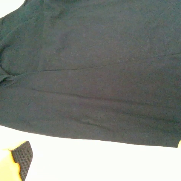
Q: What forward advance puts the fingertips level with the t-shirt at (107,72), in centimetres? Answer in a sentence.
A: Only counting the approach direction, the t-shirt at (107,72) is forward of the fingertip plane by 20 cm.
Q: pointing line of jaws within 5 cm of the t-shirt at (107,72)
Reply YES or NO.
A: YES
